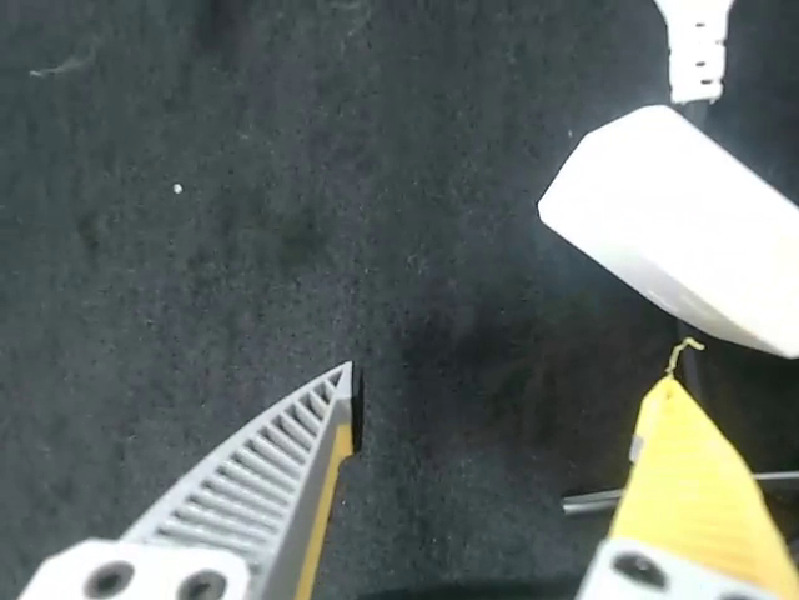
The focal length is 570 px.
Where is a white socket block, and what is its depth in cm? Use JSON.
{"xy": [679, 233], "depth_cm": 9.9}
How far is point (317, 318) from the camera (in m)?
0.141
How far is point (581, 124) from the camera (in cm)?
12.6
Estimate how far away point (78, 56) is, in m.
0.148
